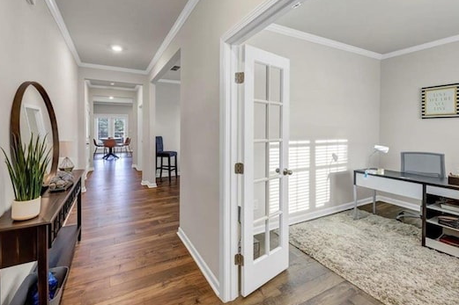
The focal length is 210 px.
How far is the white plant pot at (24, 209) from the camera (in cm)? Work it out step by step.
Opposite edges: (11, 211), (41, 207)
Actual span ≈ 17.0 cm
Apparent span = sqrt((41 - 11)^2 + (211 - 207)^2) = 30 px
Distance = focal length * actual span / apparent span = 210 * 17.0 / 30 = 119.0 cm
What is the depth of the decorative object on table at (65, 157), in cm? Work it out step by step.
Opposite edges: (66, 141), (66, 171)
Actual span ≈ 33.3 cm
Apparent span = 171 - 141 = 30 px
Distance = focal length * actual span / apparent span = 210 * 33.3 / 30 = 233.1 cm
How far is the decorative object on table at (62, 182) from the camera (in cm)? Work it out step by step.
Opposite edges: (49, 183), (73, 183)
Actual span ≈ 21.3 cm
Apparent span = 73 - 49 = 24 px
Distance = focal length * actual span / apparent span = 210 * 21.3 / 24 = 186.4 cm
